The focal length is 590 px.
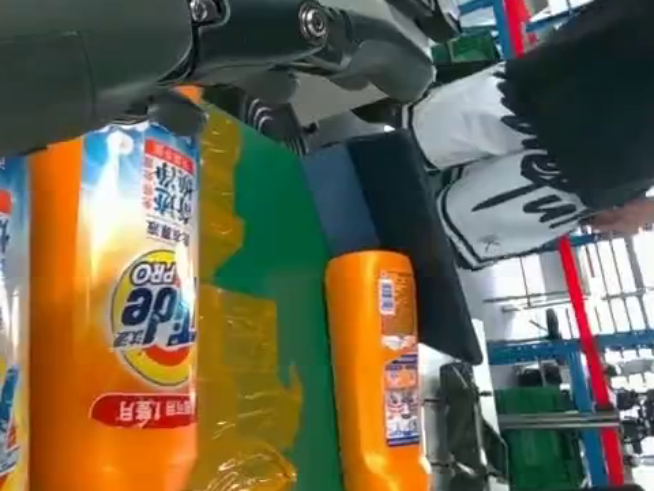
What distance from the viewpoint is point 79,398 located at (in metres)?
0.225

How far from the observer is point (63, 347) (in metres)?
0.224

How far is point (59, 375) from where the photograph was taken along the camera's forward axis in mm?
224

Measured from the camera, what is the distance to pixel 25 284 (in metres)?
0.194
